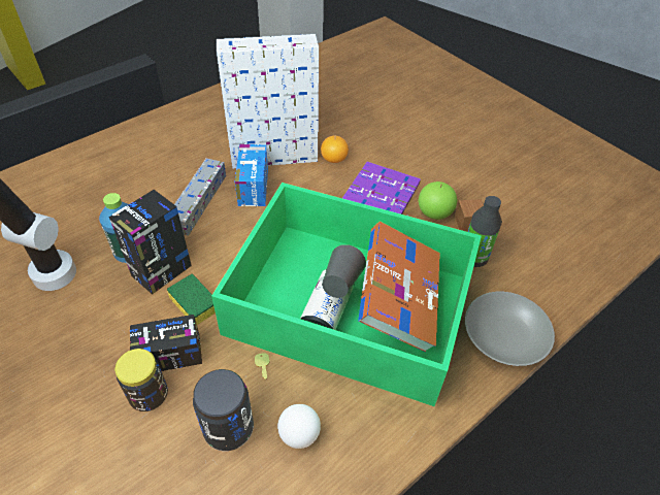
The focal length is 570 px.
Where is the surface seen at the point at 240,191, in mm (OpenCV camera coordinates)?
(-192, -121, 1228)

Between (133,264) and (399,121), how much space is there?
77.6 centimetres

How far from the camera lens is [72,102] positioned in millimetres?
1937

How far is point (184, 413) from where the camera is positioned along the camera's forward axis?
943 mm

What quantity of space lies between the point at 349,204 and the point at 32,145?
1359mm

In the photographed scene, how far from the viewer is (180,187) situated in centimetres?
129.9

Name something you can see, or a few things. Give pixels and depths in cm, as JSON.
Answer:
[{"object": "box", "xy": [271, 95], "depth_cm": 121.1}, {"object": "bottle", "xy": [486, 228], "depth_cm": 108.0}, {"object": "jar", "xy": [223, 409], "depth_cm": 81.5}, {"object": "sponge", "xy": [192, 298], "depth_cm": 105.9}]

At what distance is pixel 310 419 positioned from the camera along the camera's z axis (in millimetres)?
877

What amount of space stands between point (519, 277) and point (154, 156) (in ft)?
2.874

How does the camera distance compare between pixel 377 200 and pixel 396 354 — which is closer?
pixel 396 354

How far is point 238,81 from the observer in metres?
1.175

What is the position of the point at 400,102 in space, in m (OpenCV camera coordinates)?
(0.190, -0.390, 1.537)

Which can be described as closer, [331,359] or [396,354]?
[396,354]

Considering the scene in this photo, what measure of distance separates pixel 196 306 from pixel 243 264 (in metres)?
0.119

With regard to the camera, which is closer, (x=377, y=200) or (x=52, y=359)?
(x=52, y=359)

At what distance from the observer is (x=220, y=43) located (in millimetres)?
1142

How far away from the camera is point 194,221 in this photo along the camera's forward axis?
121.2cm

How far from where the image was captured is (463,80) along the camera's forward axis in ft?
5.293
